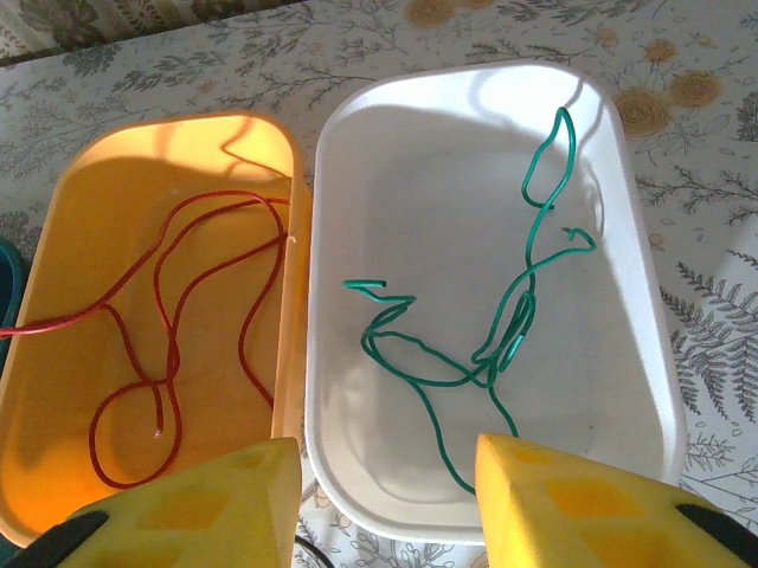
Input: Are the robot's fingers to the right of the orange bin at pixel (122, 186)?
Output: yes
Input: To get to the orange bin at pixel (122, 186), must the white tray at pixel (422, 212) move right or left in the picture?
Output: left
